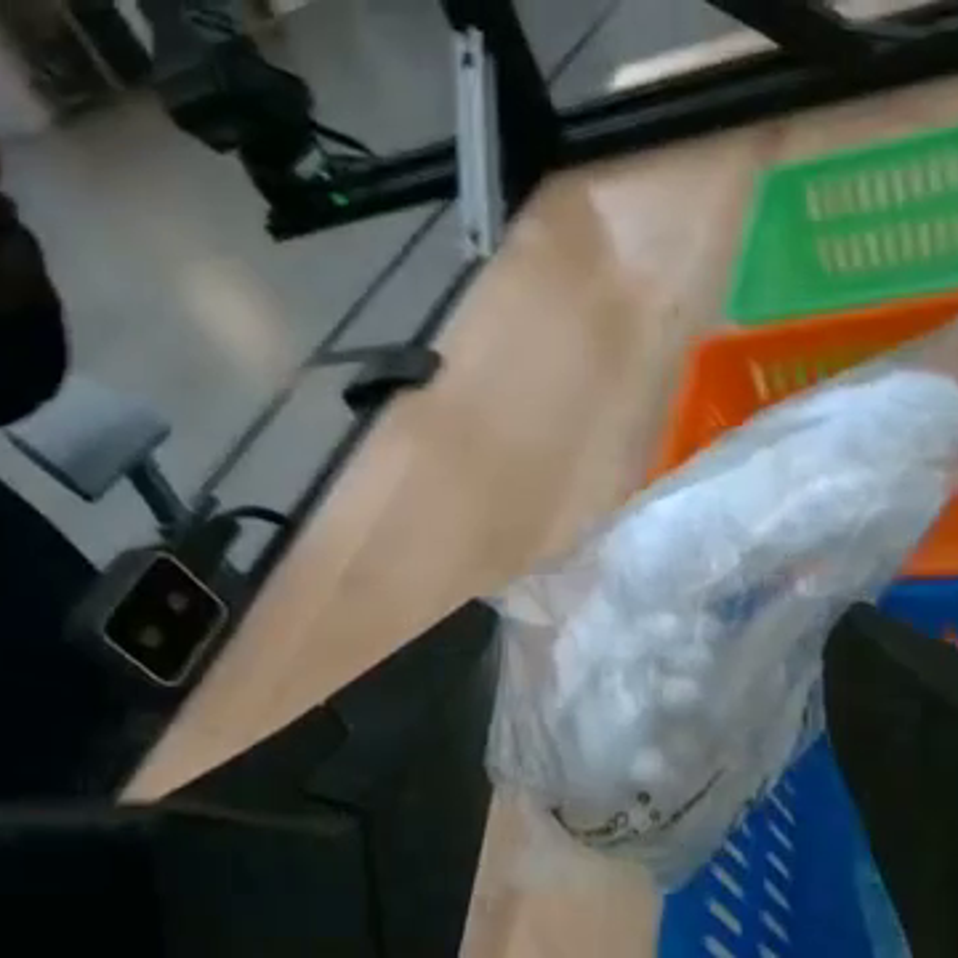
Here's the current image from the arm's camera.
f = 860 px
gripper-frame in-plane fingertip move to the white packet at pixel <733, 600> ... Right: 0.7 cm, up: 0.9 cm
